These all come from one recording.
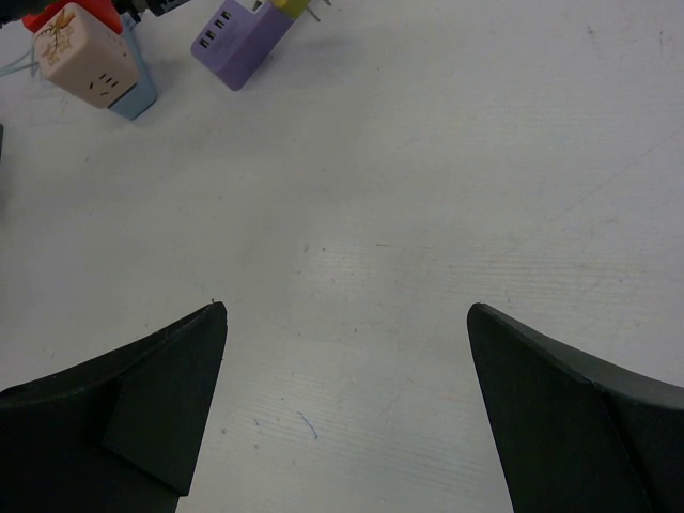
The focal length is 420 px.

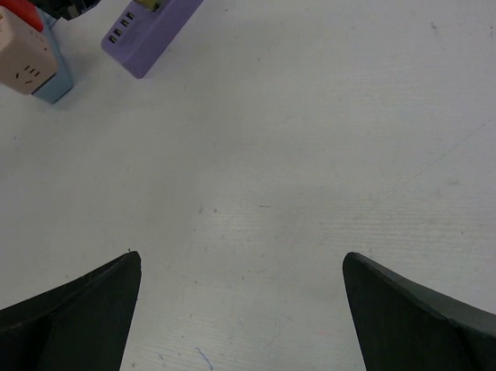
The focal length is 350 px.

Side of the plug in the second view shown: left.
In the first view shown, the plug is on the left.
